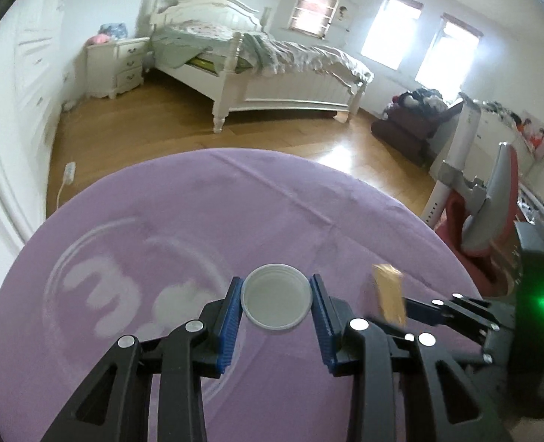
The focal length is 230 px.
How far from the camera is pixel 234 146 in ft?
4.626

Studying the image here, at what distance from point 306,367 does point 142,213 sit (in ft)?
0.586

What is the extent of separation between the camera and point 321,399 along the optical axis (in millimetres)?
119

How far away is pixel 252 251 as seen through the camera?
18.9cm

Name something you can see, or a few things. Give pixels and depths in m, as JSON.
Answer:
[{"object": "small white plastic lid", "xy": [276, 296], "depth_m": 0.116}, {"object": "white bed", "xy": [266, 73], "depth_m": 1.311}, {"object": "nightstand", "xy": [121, 66], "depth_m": 1.475}, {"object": "round purple tablecloth", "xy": [191, 207], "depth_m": 0.200}, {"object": "white printed circle logo", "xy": [105, 276], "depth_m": 0.133}]

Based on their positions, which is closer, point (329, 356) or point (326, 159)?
point (329, 356)

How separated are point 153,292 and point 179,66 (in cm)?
216.6

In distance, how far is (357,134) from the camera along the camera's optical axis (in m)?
2.355

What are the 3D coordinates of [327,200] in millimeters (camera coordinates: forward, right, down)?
(262, 65, -24)

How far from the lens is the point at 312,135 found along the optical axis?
73.95 inches

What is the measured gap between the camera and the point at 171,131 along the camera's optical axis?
4.495 ft

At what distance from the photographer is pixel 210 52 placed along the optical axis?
1.300 meters

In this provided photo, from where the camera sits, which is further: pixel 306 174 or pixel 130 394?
pixel 306 174

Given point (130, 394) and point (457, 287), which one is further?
point (457, 287)

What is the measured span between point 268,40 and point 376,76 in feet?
8.150

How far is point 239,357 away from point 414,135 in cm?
290.5

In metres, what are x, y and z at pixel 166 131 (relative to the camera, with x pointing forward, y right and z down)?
(1.358, -0.713, -0.604)

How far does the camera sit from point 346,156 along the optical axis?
5.975ft
